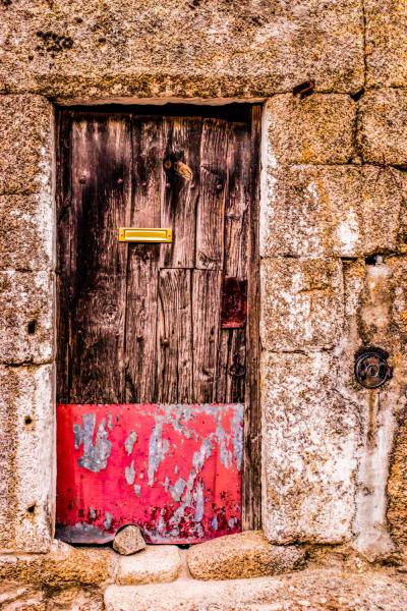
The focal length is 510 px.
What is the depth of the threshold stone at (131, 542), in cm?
239.6
